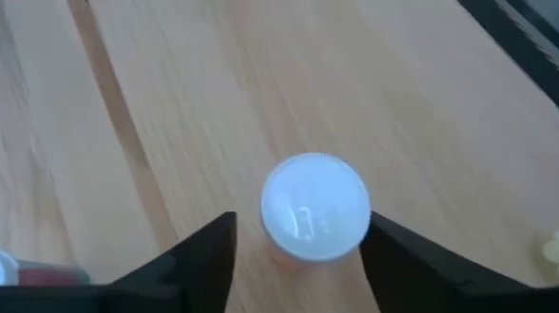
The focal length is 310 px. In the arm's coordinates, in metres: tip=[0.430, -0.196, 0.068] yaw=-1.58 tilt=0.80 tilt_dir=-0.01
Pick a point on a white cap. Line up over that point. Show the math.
White cap: at (316, 209)
Going straight down, the gripper lands at: (299, 224)
Error right in the picture ≈ 0.001 m
Error up in the picture ≈ -0.006 m, ignoring height (the point only appears above the landing spot because of the viewpoint)
Picture right, in the arm's axes = (cos(yaw), sin(yaw)) = (cos(-1.58), sin(-1.58)) = (-0.009, -1.000)
Picture up, in the arm's axes = (-sin(yaw), cos(yaw)) = (1.000, -0.009)
Move = error right * picture right + error up * picture up = 0.001 * (-0.009, -1.000) + (-0.006) * (1.000, -0.009) = (-0.006, -0.001) m
Goal = tip + move = (0.430, -0.196) + (-0.006, -0.001) = (0.424, -0.197) m
Length of the move = sqrt((-0.006)^2 + (-0.001)^2) = 0.006 m
Lined up before the move (within 0.02 m)? 0.006 < 0.02, so yes
